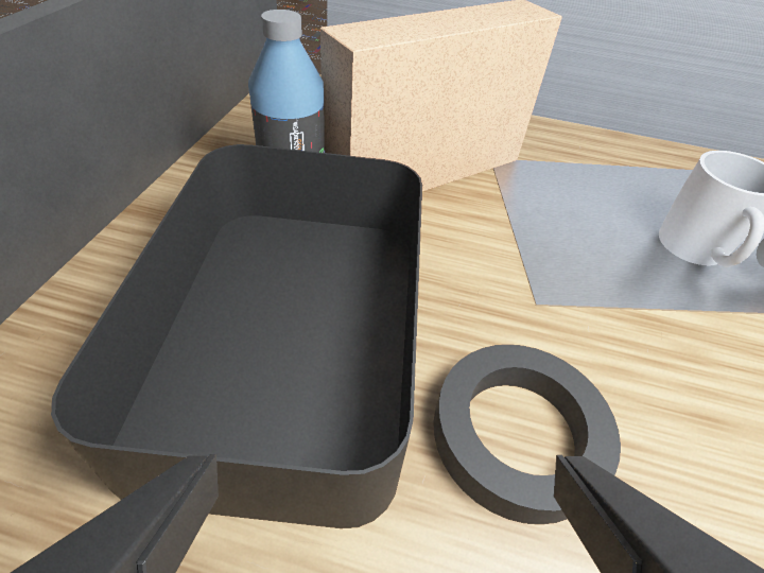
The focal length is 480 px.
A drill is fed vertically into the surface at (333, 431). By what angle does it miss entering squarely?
0 deg

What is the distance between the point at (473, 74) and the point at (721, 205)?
244 mm

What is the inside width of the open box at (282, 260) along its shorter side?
178 mm

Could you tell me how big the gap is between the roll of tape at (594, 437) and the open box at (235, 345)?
22 mm

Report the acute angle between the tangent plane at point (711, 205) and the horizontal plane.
89 deg

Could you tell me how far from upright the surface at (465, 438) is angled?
90 deg

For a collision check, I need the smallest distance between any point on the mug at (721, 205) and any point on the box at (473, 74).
168 mm

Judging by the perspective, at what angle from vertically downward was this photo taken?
44 deg

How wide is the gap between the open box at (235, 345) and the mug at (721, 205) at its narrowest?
251 mm

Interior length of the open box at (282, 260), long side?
269 mm

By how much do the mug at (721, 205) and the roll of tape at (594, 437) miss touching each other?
200 mm

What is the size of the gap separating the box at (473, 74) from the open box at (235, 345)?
12 mm

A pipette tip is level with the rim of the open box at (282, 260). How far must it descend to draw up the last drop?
75 mm

